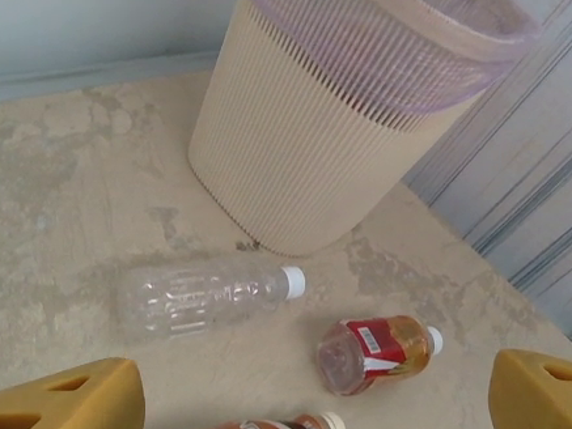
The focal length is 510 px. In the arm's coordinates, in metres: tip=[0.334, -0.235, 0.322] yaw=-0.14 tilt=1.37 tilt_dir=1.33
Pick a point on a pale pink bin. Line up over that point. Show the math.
Pale pink bin: pixel (326, 101)
Where the gripper would land: below the image
Offset right in the image ~ 0.064 m
Offset up in the image ~ 0.318 m
Image right, in the arm's axes = (cos(yaw), sin(yaw)) = (cos(-0.14), sin(-0.14)) = (0.990, -0.140)
Image up, in the arm's axes = (-sin(yaw), cos(yaw)) = (0.140, 0.990)
Move = offset right * image right + offset up * image up = 0.064 * (0.990, -0.140) + 0.318 * (0.140, 0.990) = (0.108, 0.306) m
Goal = tip + move = (0.334, -0.235) + (0.108, 0.306) = (0.442, 0.071) m
Length of the move = sqrt(0.108**2 + 0.306**2) = 0.324 m
Lined up before moving (within 0.02 m)? 0.324 >= 0.02, so no
